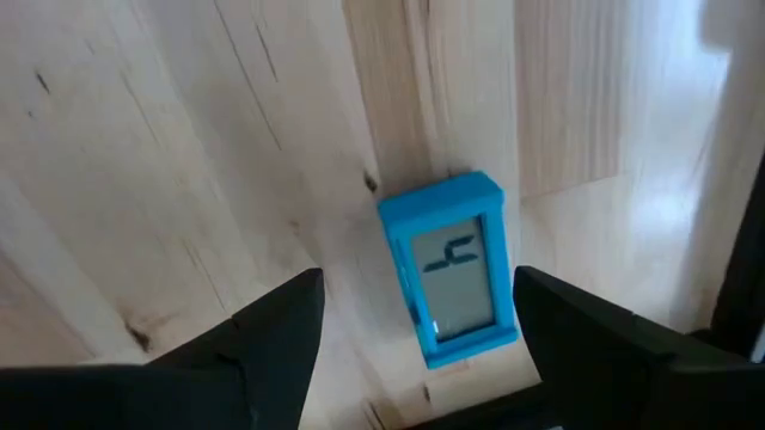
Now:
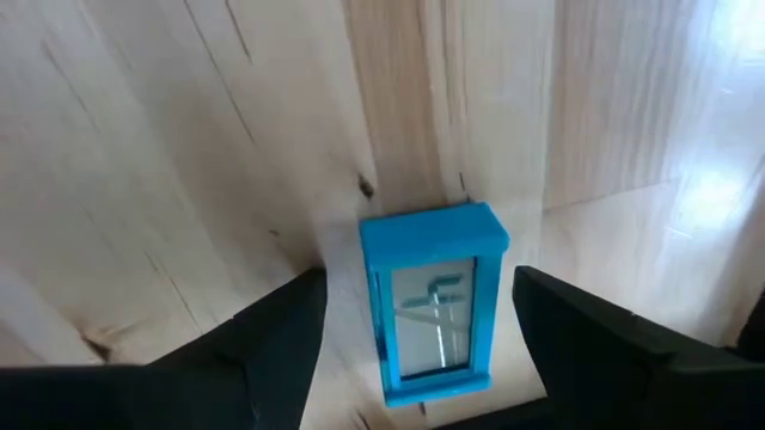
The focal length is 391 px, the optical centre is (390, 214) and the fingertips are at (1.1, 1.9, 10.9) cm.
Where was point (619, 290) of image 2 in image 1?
[597, 274]
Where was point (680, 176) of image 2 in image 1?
[634, 168]
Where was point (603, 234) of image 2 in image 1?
[574, 221]
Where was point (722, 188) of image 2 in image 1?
[671, 178]
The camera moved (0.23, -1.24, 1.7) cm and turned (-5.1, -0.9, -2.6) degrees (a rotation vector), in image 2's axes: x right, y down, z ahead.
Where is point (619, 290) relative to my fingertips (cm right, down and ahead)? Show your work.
Match in image 1: (597, 274)
Lens distortion: small
Corrected for the turn = (597, 274) rotated by (5.1, 0.9, 2.6) degrees = (601, 249)
Shift in y = 249 - 290 = -41 px
Pixels from centre = 249 - 214 = 35 px
Depth = (focal length × move down - pixels from centre × move ahead) / shift = (391 × (-1.24) - 35 × 1.7) / (-41) = (-484.84 - 59.5) / (-41) = -544.34 / (-41) = 13.3 cm
Right of the camera = (x - centre x) × depth / focal length = (619 - 390) × 13.3 / 391 = 7.8 cm
Down from the camera = (y - centre y) × depth / focal length = (290 - 214) × 13.3 / 391 = 2.6 cm
Offset = (right, down, depth) - fingertips = (7.8, 2.6, 13.3) - (1.1, 1.9, 10.9) = (6.7, 0.7, 2.4) cm
Is that point where the fingertips would close? no
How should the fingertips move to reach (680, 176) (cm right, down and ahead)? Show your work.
Match in image 1: (634, 168)
Lens distortion: small
Corrected for the turn = (634, 168) rotated by (5.1, 0.9, 2.6) degrees = (649, 143)
Shift in y = 143 - 176 = -33 px
Pixels from centre = 143 - 214 = -71 px
Depth = (focal length × move down - pixels from centre × move ahead) / shift = (391 × (-1.24) - (-71) × 1.7) / (-33) = (-484.84 - (-120.7)) / (-33) = -364.14 / (-33) = 11.0 cm
Right of the camera = (x - centre x) × depth / focal length = (680 - 390) × 11.0 / 391 = 8.2 cm
Down from the camera = (y - centre y) × depth / focal length = (176 - 214) × 11.0 / 391 = -1.1 cm
Offset = (right, down, depth) - fingertips = (8.2, -1.1, 11.0) - (1.1, 1.9, 10.9) = (7.1, -3.0, 0.1) cm
Is that point where the fingertips would close? no
